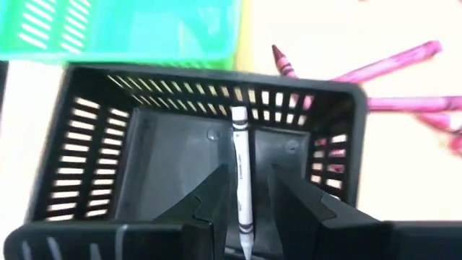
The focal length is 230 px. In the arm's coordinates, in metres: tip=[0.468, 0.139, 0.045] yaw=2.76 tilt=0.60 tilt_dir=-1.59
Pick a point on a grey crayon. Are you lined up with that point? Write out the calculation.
Grey crayon: at (242, 181)
Going straight down, the gripper lands at: (262, 172)
Offset right in the picture: about -0.009 m
Offset up in the picture: about -0.006 m
Picture right, in the arm's axes = (cos(yaw), sin(yaw)) = (cos(2.76), sin(2.76)) = (-0.928, 0.372)
Picture up, in the arm's axes = (-sin(yaw), cos(yaw)) = (-0.372, -0.928)
Move = offset right * picture right + offset up * picture up = -0.009 * (-0.928, 0.372) + (-0.006) * (-0.372, -0.928) = (0.011, 0.002) m
Goal = tip + move = (0.468, 0.139) + (0.011, 0.002) = (0.479, 0.141) m
Length of the move = sqrt(0.011^2 + 0.002^2) = 0.011 m
Lined up (within 0.02 m)? 0.011 < 0.02, so yes
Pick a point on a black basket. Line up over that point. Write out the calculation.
Black basket: at (195, 145)
Going straight down, the gripper lands at: (262, 172)
Offset right in the picture: about -0.046 m
Offset up in the picture: about 0.018 m
Picture right, in the arm's axes = (cos(yaw), sin(yaw)) = (cos(2.76), sin(2.76)) = (-0.928, 0.372)
Picture up, in the arm's axes = (-sin(yaw), cos(yaw)) = (-0.372, -0.928)
Move = offset right * picture right + offset up * picture up = -0.046 * (-0.928, 0.372) + 0.018 * (-0.372, -0.928) = (0.036, -0.034) m
Goal = tip + move = (0.468, 0.139) + (0.036, -0.034) = (0.504, 0.105) m
Length of the move = sqrt(0.036^2 + (-0.034)^2) = 0.050 m
Lined up before moving (within 0.02 m)? 0.050 >= 0.02, so no
